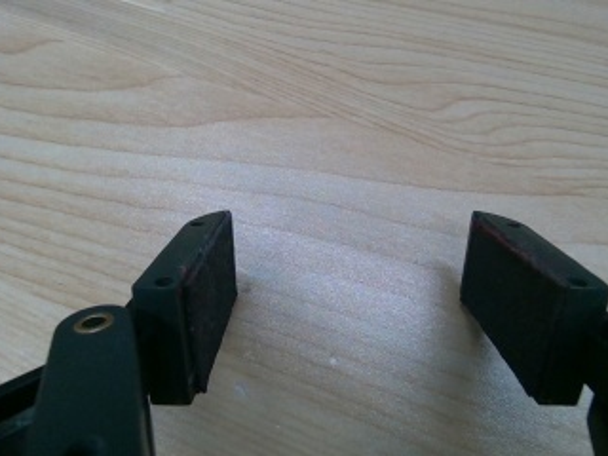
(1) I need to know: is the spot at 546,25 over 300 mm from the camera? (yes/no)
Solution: no
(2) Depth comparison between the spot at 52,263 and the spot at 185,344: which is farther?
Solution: spot at 52,263
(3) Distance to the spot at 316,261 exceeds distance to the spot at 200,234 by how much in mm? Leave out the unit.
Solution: 32
